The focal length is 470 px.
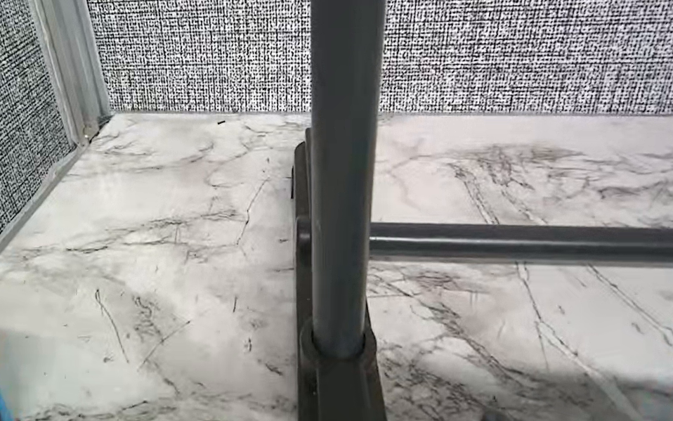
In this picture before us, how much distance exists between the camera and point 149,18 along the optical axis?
0.45 m

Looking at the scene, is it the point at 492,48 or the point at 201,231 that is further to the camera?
the point at 492,48

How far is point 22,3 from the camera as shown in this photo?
1.212 ft

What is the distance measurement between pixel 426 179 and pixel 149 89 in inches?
11.95

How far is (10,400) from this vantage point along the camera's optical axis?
0.670ft

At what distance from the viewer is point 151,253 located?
0.28 m

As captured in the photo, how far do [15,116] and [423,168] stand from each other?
35.8cm

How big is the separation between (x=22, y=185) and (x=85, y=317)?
0.23 m

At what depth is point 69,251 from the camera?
282 mm

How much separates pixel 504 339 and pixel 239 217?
16.4 centimetres

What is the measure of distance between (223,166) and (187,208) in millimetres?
57

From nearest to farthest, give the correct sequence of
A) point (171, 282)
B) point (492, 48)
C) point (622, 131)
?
1. point (171, 282)
2. point (622, 131)
3. point (492, 48)

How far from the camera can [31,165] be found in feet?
1.31

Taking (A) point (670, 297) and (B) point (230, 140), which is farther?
(B) point (230, 140)

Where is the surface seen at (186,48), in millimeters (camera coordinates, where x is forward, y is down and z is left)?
(463, -160, 157)

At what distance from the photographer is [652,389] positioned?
0.25m

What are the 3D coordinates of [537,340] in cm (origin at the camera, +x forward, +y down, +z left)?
(26.7, 5.8, -9.4)

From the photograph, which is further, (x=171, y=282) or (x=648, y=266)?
(x=648, y=266)

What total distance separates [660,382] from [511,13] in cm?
31.2

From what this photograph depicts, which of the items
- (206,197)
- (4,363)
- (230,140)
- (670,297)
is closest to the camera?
(4,363)

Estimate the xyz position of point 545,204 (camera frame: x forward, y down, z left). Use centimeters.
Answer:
(35.4, -0.6, -13.3)

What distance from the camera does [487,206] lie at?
34.8 centimetres

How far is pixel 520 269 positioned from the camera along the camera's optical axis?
303 millimetres
